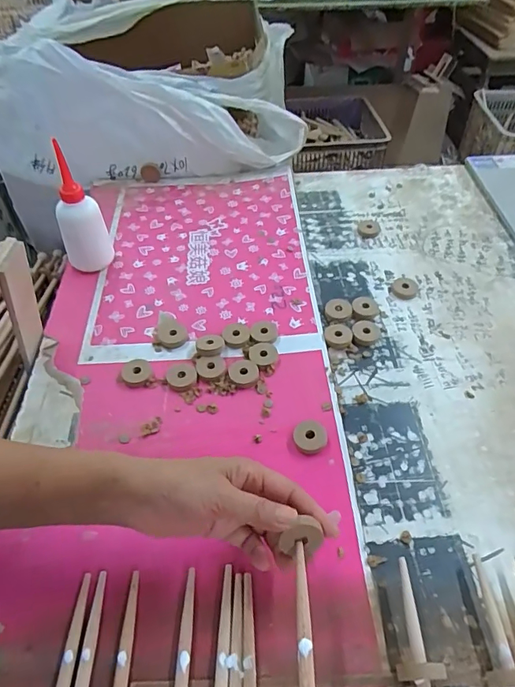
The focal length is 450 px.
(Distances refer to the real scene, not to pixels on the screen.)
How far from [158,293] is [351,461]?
343 mm

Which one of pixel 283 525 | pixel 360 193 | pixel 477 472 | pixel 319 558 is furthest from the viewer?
pixel 360 193

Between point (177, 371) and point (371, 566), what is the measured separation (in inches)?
11.56

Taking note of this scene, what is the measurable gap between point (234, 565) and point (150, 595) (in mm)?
75

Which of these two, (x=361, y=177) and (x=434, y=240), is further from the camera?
(x=361, y=177)

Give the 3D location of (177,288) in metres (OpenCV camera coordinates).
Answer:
(-0.110, -0.076, 0.633)

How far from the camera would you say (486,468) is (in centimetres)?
45.8

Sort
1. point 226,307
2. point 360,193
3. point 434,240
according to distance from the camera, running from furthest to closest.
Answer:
point 360,193 > point 434,240 > point 226,307

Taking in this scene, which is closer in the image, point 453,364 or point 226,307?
point 453,364

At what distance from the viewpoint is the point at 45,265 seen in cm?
90.4

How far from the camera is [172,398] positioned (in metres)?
0.515

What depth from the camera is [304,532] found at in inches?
13.36

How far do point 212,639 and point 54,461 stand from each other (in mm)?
191

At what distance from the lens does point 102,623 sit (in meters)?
0.365

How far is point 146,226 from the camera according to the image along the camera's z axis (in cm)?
72.8

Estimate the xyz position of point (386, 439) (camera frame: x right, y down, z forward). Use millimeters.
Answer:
(139, 103, 483)

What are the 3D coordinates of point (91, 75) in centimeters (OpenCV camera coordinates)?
(-25.3, -40.7, 70.2)

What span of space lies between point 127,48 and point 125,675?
1.163 meters

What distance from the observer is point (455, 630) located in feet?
1.210

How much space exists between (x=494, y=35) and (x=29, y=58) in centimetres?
171.0

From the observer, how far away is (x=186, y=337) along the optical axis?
0.573 meters

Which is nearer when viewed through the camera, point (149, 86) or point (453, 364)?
point (453, 364)

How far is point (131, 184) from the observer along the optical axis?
2.636 ft
